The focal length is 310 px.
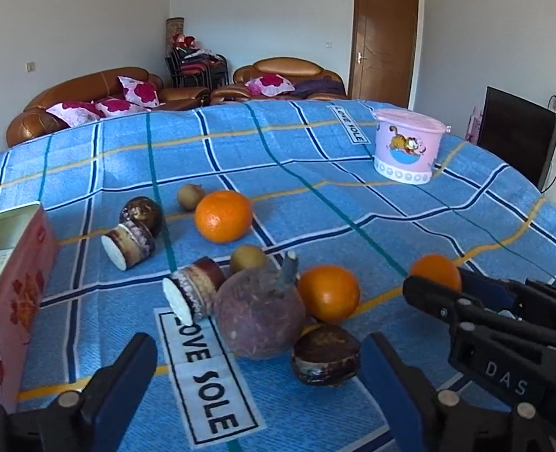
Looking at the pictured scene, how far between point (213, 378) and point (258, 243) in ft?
0.40

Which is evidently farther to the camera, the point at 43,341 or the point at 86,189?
the point at 86,189

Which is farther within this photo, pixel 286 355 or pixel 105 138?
pixel 105 138

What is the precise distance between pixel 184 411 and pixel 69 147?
0.39 metres

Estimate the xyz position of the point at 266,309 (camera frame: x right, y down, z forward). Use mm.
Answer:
(-5, 39, 138)

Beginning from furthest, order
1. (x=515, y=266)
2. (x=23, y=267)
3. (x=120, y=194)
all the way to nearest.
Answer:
(x=120, y=194)
(x=515, y=266)
(x=23, y=267)

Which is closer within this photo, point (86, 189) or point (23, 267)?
point (23, 267)

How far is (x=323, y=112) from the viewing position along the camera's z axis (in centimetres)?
47.4

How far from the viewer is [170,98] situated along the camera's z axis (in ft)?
9.80

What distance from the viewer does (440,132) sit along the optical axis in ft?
1.10

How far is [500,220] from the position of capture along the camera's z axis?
0.30m

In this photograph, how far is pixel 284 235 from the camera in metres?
0.25

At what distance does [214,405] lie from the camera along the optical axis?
0.421 feet

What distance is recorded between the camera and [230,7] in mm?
3410

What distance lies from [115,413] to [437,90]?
162.73 inches

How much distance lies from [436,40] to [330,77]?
60.75 inches

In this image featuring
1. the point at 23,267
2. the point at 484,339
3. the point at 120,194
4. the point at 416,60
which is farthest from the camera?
the point at 416,60

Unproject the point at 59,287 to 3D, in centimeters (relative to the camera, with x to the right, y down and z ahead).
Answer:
(-16.7, 4.4, 18.4)

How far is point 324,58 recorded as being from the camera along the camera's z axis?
3679 millimetres

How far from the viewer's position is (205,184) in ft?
1.08

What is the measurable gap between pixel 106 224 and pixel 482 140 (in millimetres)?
2152

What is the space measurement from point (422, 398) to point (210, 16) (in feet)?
15.38

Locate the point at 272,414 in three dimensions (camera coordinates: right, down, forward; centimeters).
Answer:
(-0.1, 9.1, 12.7)
